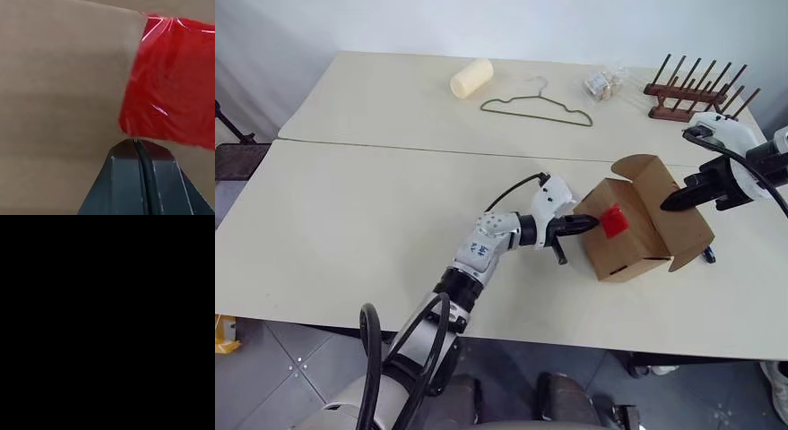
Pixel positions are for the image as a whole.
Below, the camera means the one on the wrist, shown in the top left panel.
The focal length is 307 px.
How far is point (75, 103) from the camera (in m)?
0.096
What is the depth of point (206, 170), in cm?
10.0
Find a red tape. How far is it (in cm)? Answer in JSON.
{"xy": [200, 91], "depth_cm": 9.4}
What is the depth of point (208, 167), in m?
0.100
